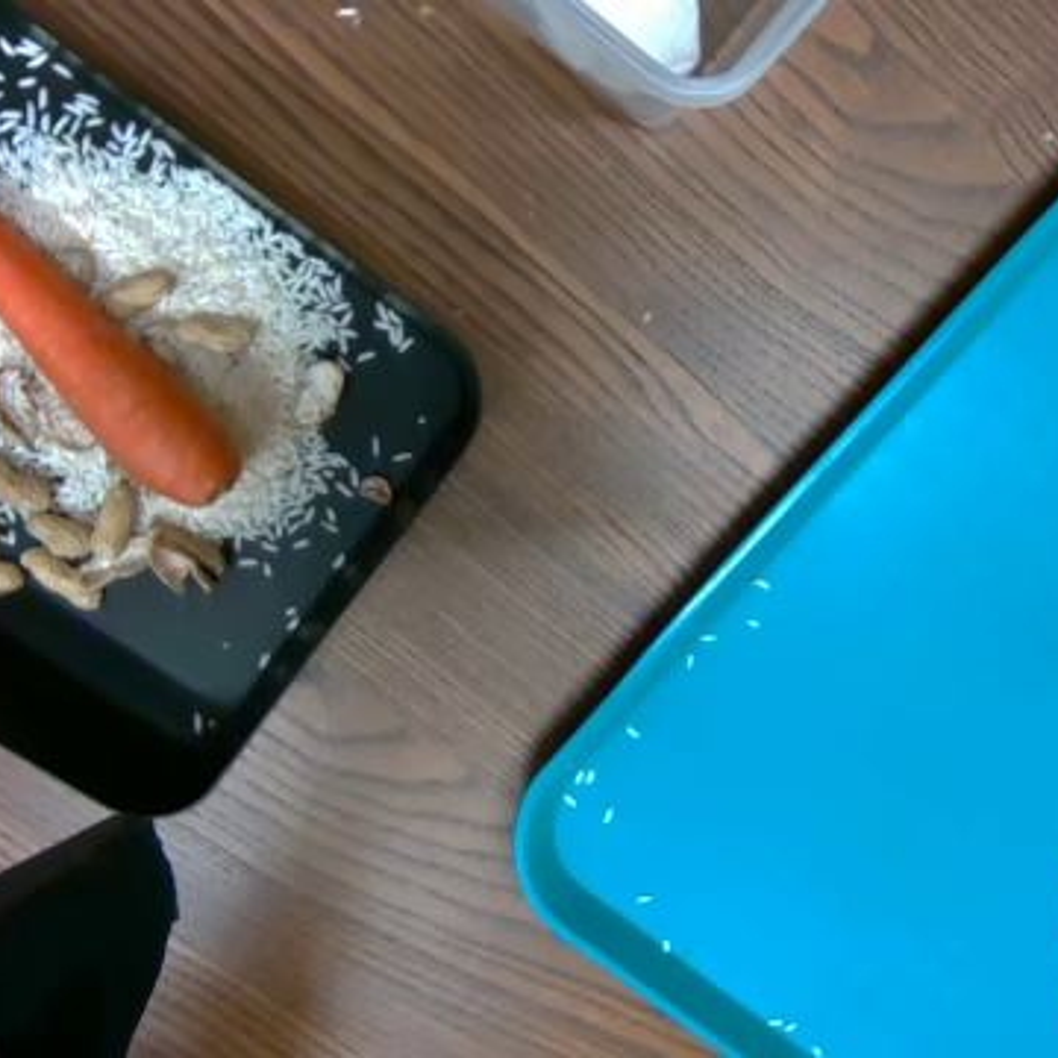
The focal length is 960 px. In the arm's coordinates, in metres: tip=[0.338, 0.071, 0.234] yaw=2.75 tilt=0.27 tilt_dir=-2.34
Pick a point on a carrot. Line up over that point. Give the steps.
Carrot: pixel (51, 330)
Going straight down, the gripper lands at: (553, 491)
Offset right in the image: about -0.146 m
Offset up in the image: about 0.053 m
Image right, in the arm's axes = (cos(yaw), sin(yaw)) = (cos(2.75), sin(2.75)) = (-0.924, 0.382)
Image up, in the arm's axes = (-sin(yaw), cos(yaw)) = (-0.382, -0.924)
Move = offset right * image right + offset up * image up = -0.146 * (-0.924, 0.382) + 0.053 * (-0.382, -0.924) = (0.115, -0.105) m
Goal = tip + move = (0.338, 0.071) + (0.115, -0.105) = (0.453, -0.034) m
Length of the move = sqrt(0.115^2 + (-0.105)^2) = 0.156 m
Lined up before moving (within 0.02 m)? 0.156 >= 0.02, so no
